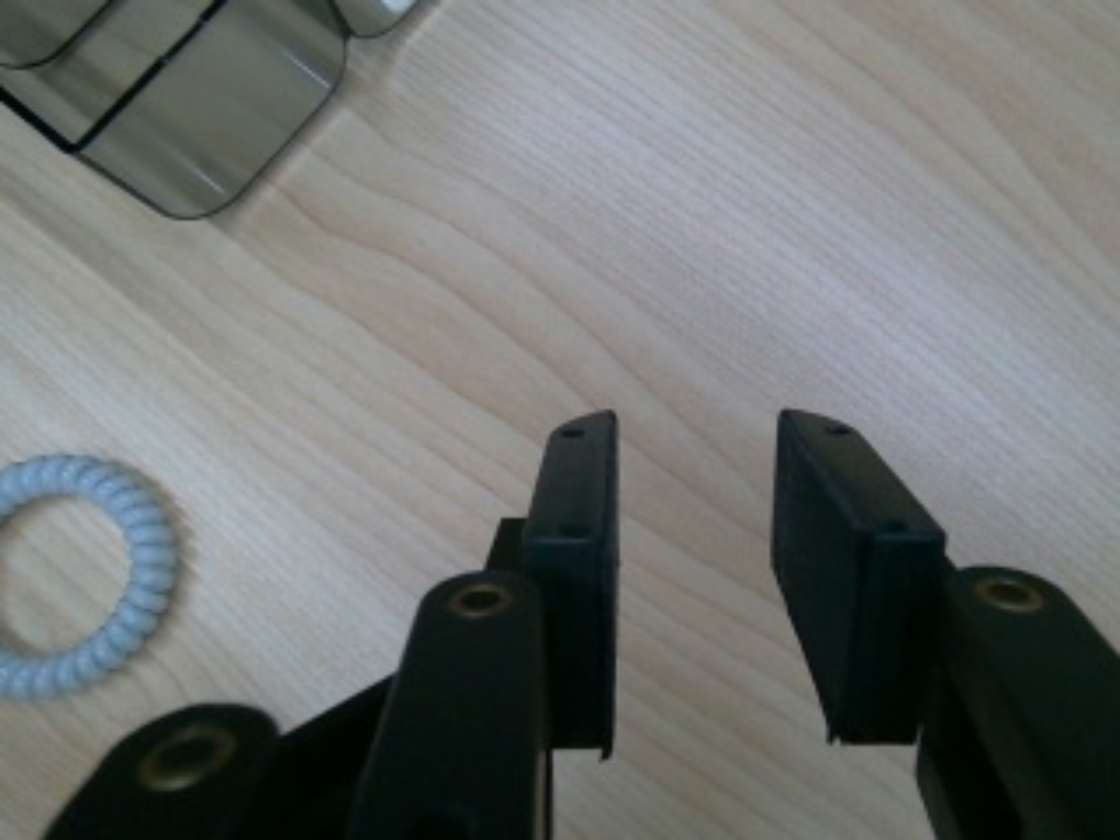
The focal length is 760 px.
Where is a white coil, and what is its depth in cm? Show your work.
Position in the image: (19, 677)
Endpoints: (30, 463), (75, 690)
Apparent size = √((75 - 30)² + (690 - 463)²) = 231 px
Physical size ≈ 5.1 cm
Distance from the camera = focal length · physical size / apparent size = 760 · 5.1 / 231 = 16.8 cm
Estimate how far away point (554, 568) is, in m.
0.075
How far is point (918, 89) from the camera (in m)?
0.195
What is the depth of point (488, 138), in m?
0.190
